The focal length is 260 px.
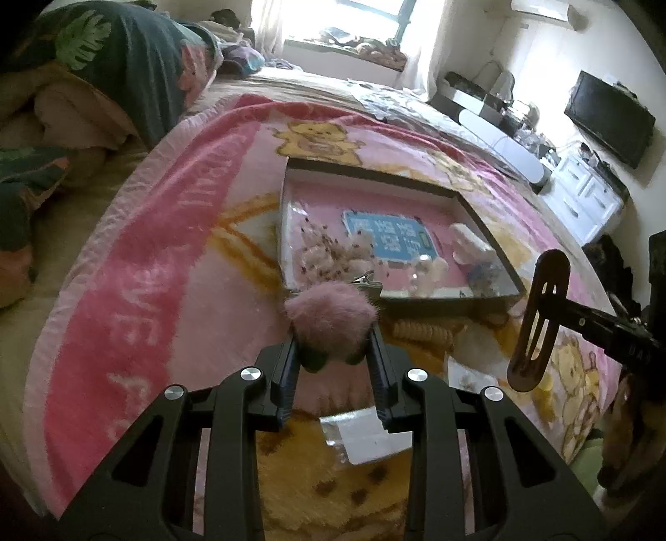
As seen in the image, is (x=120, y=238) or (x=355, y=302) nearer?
(x=355, y=302)

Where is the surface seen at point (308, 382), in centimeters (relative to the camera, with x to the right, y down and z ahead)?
(-1.8, 8.6, 17.5)

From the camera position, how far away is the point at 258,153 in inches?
15.35

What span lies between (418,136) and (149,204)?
2.341 feet

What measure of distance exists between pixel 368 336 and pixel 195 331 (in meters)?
0.147

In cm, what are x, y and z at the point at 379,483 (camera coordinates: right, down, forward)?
(3.3, 15.2, 12.9)

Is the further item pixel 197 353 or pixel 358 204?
pixel 358 204

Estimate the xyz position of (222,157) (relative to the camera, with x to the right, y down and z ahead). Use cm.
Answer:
(-17.6, -17.3, 35.9)

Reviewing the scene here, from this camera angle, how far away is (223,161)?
352 mm

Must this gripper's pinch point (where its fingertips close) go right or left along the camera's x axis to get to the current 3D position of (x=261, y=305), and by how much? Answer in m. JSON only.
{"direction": "left", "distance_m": 0.061}

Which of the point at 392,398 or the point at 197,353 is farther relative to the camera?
the point at 197,353

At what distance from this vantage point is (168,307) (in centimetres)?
18.5

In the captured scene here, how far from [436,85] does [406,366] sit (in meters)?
3.032

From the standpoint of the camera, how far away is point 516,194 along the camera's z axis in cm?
65.7

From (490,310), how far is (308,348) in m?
0.262

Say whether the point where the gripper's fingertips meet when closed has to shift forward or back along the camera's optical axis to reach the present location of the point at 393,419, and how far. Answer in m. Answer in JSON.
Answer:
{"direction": "back", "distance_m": 0.066}

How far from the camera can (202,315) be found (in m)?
0.190

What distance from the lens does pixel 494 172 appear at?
0.724 meters

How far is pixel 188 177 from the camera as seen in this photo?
30.8 centimetres

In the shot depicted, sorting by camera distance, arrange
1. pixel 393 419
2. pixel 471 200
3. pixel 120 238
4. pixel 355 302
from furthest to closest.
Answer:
pixel 471 200 → pixel 120 238 → pixel 355 302 → pixel 393 419

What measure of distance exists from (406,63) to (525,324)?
305.0cm

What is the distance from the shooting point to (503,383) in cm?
20.4

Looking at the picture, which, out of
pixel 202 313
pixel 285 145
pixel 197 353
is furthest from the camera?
pixel 285 145

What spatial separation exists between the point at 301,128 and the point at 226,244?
379 mm

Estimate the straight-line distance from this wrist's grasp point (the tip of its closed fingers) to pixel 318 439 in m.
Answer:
0.085

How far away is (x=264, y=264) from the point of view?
0.806 feet

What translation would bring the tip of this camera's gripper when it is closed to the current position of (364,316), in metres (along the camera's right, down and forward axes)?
(0.014, -0.012, -0.021)
